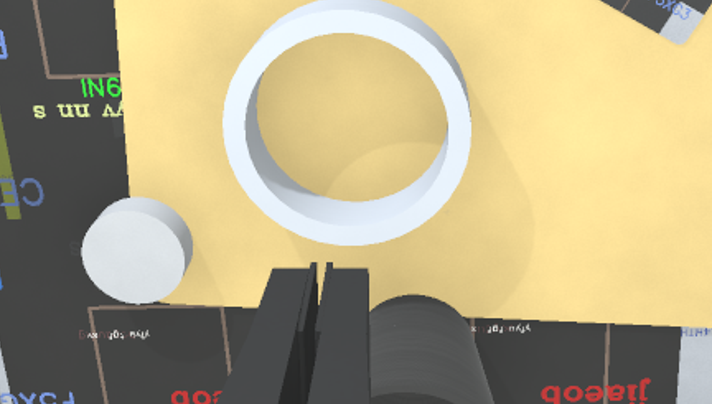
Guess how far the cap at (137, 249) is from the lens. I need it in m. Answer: Approx. 0.398 meters
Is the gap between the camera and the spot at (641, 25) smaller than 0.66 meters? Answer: Yes
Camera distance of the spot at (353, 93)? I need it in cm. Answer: Approx. 37.9 centimeters
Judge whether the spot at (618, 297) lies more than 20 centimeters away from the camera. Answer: Yes
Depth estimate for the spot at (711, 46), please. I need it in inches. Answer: Approx. 14.1 inches
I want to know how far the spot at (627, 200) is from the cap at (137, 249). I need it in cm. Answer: Approx. 19.9 centimeters
